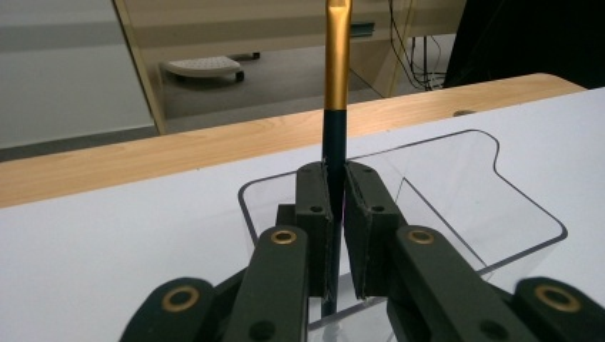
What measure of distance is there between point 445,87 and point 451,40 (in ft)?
2.530

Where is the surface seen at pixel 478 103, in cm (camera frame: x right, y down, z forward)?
(25.2, -9.5, 43.6)

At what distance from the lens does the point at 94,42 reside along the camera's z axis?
1.009 meters

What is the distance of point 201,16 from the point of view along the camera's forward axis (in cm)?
110.7

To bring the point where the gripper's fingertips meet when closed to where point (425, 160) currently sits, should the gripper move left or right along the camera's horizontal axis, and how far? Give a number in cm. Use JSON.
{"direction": "right", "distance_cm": 5.3}

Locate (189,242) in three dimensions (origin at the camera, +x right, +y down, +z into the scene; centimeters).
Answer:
(-8.0, 5.2, 22.1)

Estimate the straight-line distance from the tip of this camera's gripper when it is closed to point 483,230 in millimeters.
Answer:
101

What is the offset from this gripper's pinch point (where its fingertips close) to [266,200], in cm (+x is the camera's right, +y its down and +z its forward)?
(-2.5, 0.5, 1.2)

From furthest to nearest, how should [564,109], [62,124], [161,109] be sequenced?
[161,109] > [62,124] > [564,109]

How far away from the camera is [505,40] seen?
1.210m

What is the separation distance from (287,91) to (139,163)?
4.595 ft

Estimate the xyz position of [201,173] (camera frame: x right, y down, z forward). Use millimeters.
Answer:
(-89, 3, 275)

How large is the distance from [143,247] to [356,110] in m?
0.294

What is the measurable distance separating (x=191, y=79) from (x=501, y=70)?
1518 millimetres

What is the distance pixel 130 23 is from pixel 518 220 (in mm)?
1242

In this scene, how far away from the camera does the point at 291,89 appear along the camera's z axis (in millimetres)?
1667

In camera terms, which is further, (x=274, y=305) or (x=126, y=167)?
(x=126, y=167)

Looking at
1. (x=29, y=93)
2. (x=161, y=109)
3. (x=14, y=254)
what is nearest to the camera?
(x=14, y=254)

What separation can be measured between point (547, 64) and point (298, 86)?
1.084 meters

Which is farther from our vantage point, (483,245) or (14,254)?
(14,254)

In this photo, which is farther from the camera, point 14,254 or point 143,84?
point 143,84

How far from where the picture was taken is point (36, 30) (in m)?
0.940

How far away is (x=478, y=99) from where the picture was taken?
443 mm

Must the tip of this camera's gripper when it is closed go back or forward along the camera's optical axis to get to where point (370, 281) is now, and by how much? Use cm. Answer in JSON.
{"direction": "back", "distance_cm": 3.5}

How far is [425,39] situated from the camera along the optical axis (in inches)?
69.58

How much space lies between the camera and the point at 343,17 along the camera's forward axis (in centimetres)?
9.2

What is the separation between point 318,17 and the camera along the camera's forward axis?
1.259 metres
